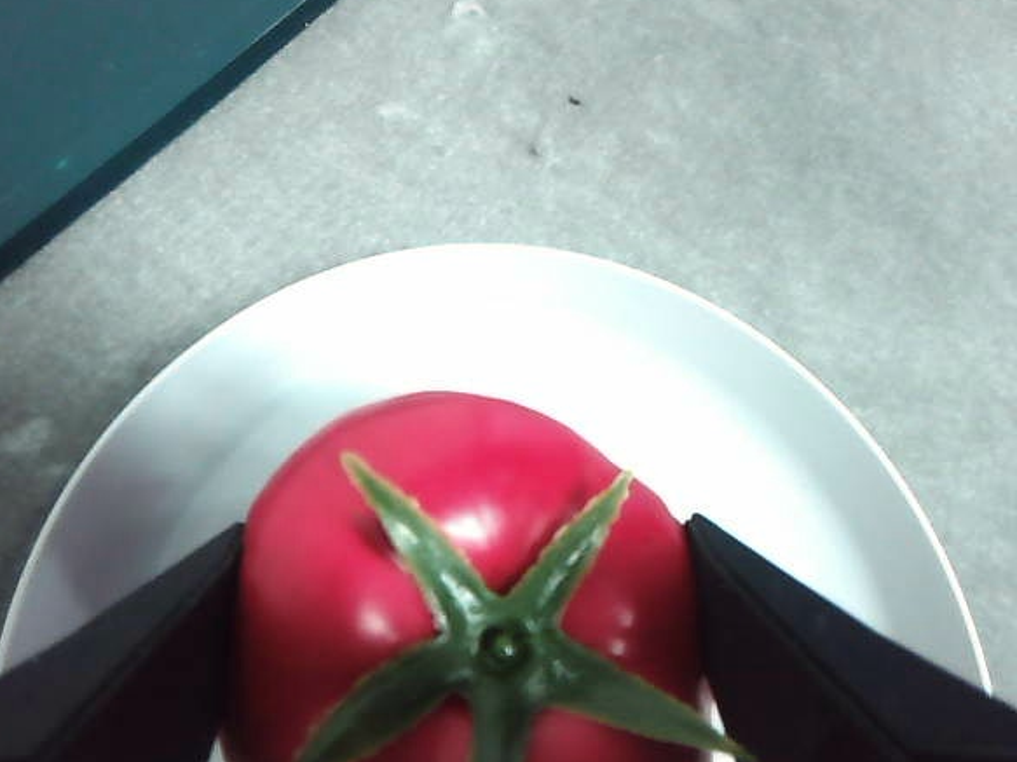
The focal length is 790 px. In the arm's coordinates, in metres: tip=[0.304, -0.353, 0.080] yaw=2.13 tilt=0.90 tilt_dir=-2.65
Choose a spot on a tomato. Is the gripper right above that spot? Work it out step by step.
Tomato: pixel (459, 525)
Going straight down, the gripper lands at: (478, 541)
Offset right in the picture ≈ -0.003 m
Offset up in the picture ≈ -0.001 m
Picture right, in the arm's axes = (cos(yaw), sin(yaw)) = (cos(2.13), sin(2.13)) = (-0.531, 0.848)
Picture up, in the arm's axes = (-sin(yaw), cos(yaw)) = (-0.848, -0.531)
Move = offset right · picture right + offset up · picture up = -0.003 · (-0.531, 0.848) + (-0.001) · (-0.848, -0.531) = (0.002, -0.002) m
New position = tip + move = (0.304, -0.353) + (0.002, -0.002) = (0.306, -0.355) m
Length of the move = √(0.002² + (-0.002)²) = 0.003 m
Lined up (within 0.02 m)? 0.003 < 0.02, so yes
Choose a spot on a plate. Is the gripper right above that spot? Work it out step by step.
Plate: pixel (597, 332)
Going straight down, the gripper lands at: (478, 541)
Offset right in the picture ≈ 0.034 m
Offset up in the picture ≈ 0.067 m
Picture right, in the arm's axes = (cos(yaw), sin(yaw)) = (cos(2.13), sin(2.13)) = (-0.531, 0.848)
Picture up, in the arm's axes = (-sin(yaw), cos(yaw)) = (-0.848, -0.531)
Move = offset right · picture right + offset up · picture up = 0.034 · (-0.531, 0.848) + 0.067 · (-0.848, -0.531) = (-0.075, -0.007) m
New position = tip + move = (0.304, -0.353) + (-0.075, -0.007) = (0.229, -0.360) m
Length of the move = √((-0.075)² + (-0.007)²) = 0.075 m
Lined up (within 0.02 m)? 0.075 ≥ 0.02, so no
